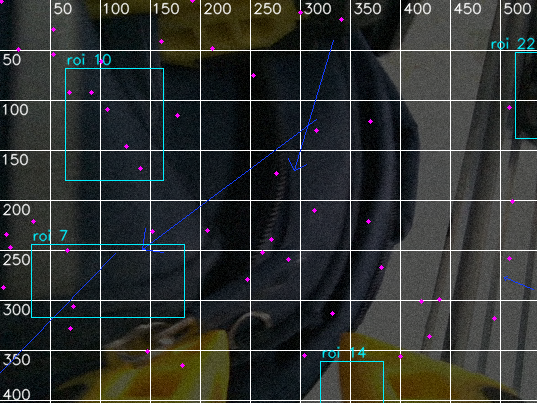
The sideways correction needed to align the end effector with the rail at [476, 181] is 0.153m to the right.
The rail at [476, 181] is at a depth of 0.280m.
